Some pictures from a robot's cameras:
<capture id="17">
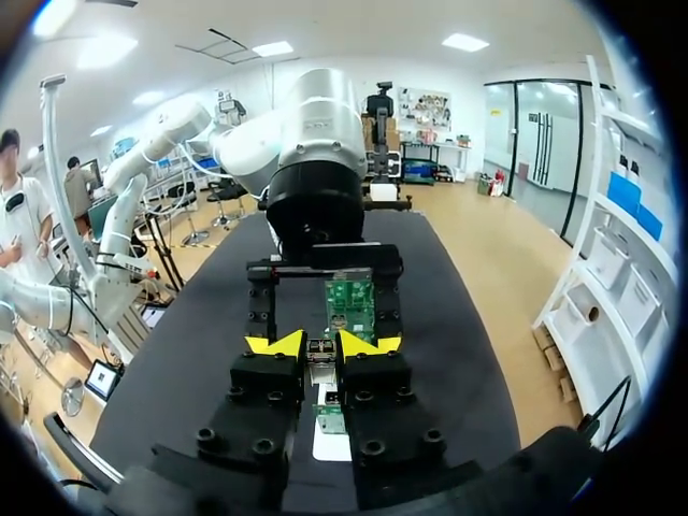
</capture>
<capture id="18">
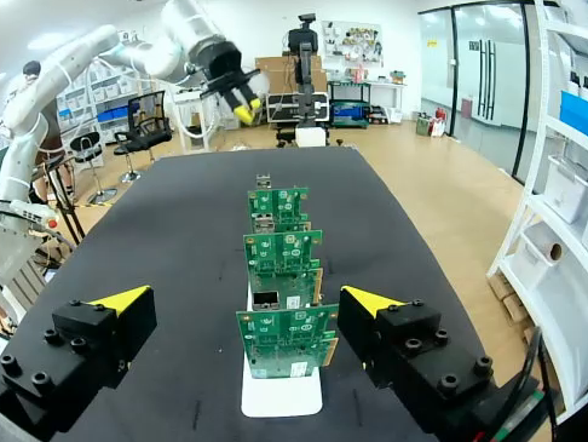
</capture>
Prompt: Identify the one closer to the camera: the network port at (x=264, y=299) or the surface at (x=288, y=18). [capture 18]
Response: The network port at (x=264, y=299) is nearer the lens.

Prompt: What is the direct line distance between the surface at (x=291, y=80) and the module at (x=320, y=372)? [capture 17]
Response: Straight line: 4.60m.

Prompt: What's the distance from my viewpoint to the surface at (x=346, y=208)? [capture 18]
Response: I'd say 0.51m.

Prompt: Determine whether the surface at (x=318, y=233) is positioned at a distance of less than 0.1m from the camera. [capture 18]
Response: no

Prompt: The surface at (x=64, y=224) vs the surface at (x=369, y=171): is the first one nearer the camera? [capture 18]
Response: no

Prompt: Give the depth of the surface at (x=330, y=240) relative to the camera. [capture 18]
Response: The surface at (x=330, y=240) sits about 0.43m away.

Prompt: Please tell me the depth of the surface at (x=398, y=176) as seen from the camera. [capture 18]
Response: The depth is 2.33m.

